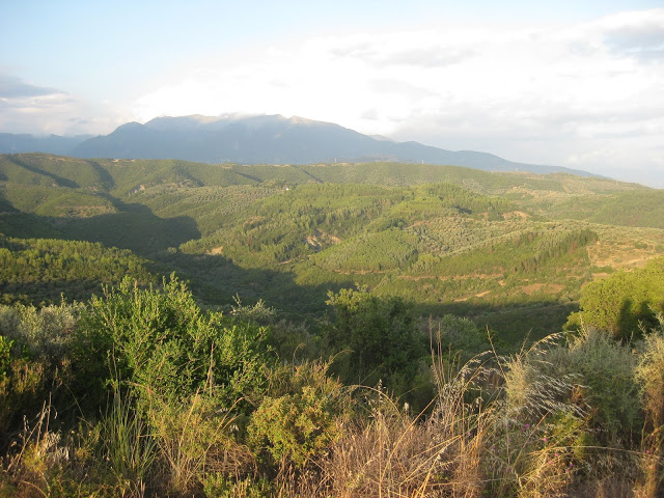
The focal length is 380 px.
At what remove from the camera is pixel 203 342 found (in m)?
5.05

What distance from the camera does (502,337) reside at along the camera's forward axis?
3081cm

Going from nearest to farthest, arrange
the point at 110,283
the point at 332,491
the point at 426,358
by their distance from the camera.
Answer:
1. the point at 332,491
2. the point at 426,358
3. the point at 110,283

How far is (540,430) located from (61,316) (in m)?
8.30

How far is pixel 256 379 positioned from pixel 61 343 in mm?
2941

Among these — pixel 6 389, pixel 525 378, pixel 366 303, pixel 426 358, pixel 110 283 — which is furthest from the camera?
pixel 110 283

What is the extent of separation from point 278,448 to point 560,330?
106 ft

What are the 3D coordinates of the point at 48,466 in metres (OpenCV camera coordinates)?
(-2.15, 1.65, 2.91)

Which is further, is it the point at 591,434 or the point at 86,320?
the point at 86,320

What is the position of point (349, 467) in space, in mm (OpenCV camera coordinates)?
(140, 1780, 3127)

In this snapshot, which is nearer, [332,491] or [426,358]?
[332,491]

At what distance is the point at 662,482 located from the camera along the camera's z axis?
333 centimetres

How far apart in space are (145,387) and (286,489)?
2104 millimetres

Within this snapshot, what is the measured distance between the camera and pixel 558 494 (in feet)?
10.4

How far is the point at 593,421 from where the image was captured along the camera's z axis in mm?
4430

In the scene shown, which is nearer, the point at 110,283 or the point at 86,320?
the point at 86,320

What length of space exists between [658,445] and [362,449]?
2.94 m

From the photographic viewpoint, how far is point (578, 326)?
1820 centimetres

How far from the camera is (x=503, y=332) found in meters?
32.6

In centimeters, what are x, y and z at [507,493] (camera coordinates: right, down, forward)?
(143, 198, 312)

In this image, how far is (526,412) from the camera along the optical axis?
433 cm

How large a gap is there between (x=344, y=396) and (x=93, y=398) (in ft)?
10.0

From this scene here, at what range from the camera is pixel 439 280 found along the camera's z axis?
69875 mm
